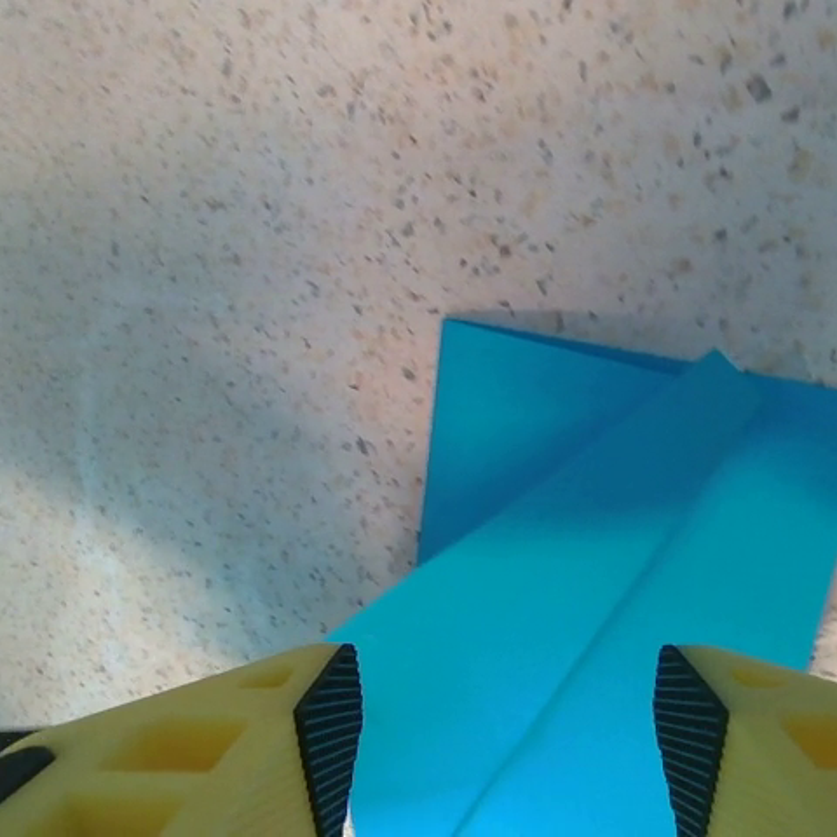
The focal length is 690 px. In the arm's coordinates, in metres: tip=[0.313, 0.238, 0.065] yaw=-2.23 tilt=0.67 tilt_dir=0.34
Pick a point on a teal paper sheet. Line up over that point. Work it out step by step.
Teal paper sheet: at (628, 504)
Going straight down, the gripper lands at: (650, 574)
Offset right in the picture ≈ -0.006 m
Offset up in the picture ≈ 0.013 m
Picture right, in the arm's axes = (cos(yaw), sin(yaw)) = (cos(-2.23), sin(-2.23)) = (-0.612, -0.790)
Picture up, in the arm's axes = (-sin(yaw), cos(yaw)) = (0.790, -0.612)
Move = offset right × picture right + offset up × picture up = -0.006 × (-0.612, -0.790) + 0.013 × (0.790, -0.612) = (0.014, -0.003) m
Goal = tip + move = (0.313, 0.238) + (0.014, -0.003) = (0.327, 0.235) m
Length of the move = √(0.014² + (-0.003)²) = 0.014 m
Lined up before the move (within 0.02 m)? 0.014 < 0.02, so yes
